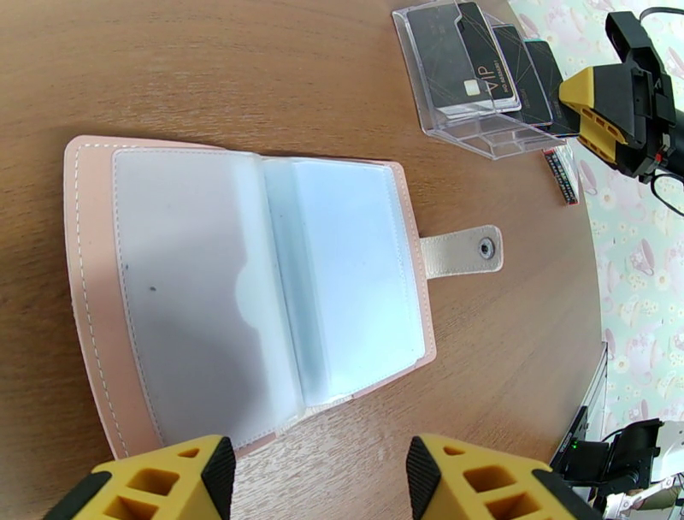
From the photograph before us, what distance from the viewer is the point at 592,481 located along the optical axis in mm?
270

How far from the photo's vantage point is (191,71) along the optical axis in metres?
0.120

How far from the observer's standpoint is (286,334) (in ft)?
0.414

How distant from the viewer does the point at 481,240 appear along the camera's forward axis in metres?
0.152

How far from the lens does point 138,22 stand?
106 mm

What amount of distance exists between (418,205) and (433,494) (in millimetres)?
149

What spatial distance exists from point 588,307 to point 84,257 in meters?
0.540

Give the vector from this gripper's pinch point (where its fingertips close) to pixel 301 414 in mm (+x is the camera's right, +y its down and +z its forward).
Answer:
(-12, 6, 37)

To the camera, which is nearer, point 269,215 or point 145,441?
point 145,441

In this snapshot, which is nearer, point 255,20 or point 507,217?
point 255,20

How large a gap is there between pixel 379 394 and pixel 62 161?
16.2cm

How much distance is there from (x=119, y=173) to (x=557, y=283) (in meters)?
0.371

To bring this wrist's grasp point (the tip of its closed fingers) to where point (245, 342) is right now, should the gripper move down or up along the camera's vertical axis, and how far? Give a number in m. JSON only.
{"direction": "up", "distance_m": 0.024}

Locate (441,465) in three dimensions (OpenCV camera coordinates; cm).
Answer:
(2.6, 4.4, 6.8)

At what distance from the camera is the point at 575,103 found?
0.586 ft

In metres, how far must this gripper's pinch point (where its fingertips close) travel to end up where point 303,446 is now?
0.052

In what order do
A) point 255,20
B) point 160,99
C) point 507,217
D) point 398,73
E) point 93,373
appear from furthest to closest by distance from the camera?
point 507,217 → point 398,73 → point 255,20 → point 160,99 → point 93,373

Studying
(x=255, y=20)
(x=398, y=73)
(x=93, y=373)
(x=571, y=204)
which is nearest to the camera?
(x=93, y=373)

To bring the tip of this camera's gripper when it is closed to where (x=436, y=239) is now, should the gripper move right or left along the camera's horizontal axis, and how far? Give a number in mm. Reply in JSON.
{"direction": "right", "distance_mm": 52}

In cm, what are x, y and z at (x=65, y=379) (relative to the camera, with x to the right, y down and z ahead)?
(-8.4, 3.5, 8.7)

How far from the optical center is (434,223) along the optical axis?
0.193m

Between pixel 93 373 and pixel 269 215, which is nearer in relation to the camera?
pixel 93 373

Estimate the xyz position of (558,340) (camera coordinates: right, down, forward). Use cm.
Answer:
(24.0, 7.4, 30.8)

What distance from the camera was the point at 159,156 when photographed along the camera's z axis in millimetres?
101

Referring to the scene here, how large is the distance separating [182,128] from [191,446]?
4.18 inches

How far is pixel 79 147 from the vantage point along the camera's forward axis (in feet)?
0.281

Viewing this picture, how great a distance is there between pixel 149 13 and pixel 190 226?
10.2 cm
